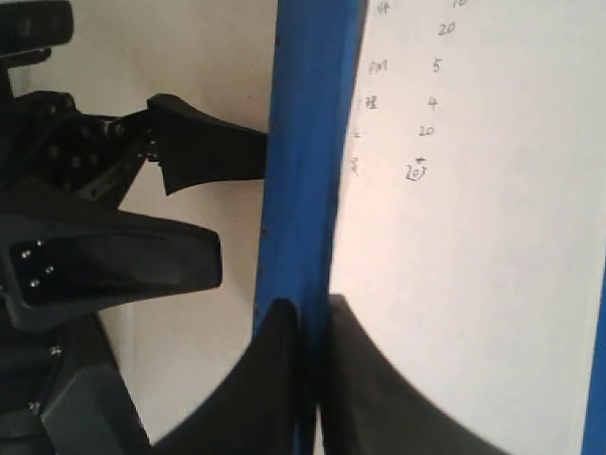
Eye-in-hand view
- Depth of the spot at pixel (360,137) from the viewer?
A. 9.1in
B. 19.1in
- A. 9.1in
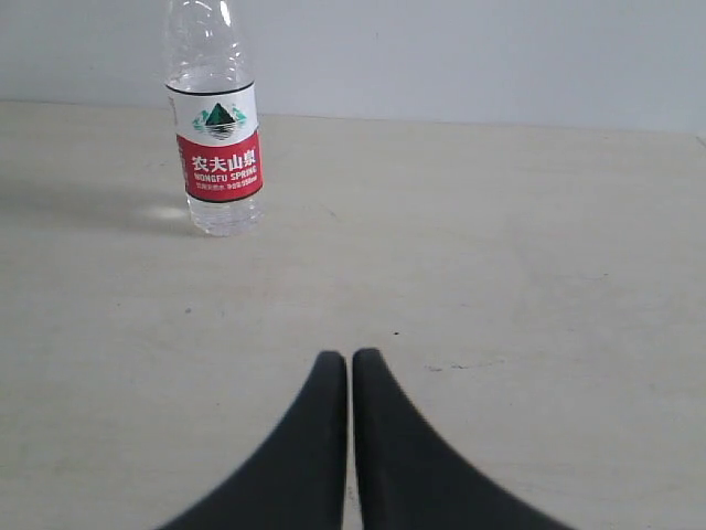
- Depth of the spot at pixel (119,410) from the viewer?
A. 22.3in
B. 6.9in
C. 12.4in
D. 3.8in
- C. 12.4in
